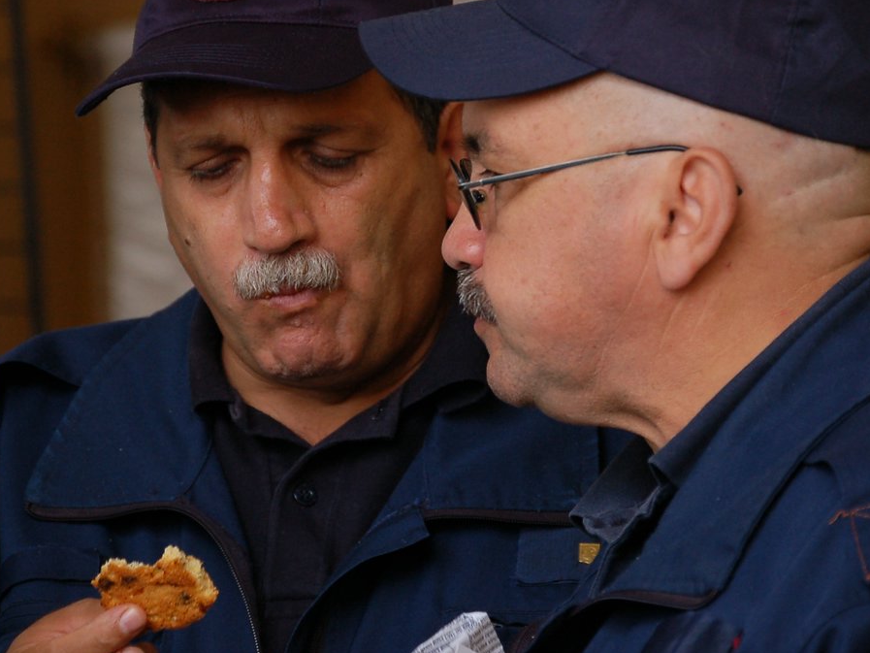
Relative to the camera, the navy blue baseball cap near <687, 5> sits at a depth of 98.9 cm.
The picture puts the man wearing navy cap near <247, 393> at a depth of 129.7 cm.
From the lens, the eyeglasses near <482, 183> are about 106.0 cm away.
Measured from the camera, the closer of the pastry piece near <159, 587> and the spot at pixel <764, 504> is the spot at pixel <764, 504>.
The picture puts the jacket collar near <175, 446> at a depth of 125.5 cm.
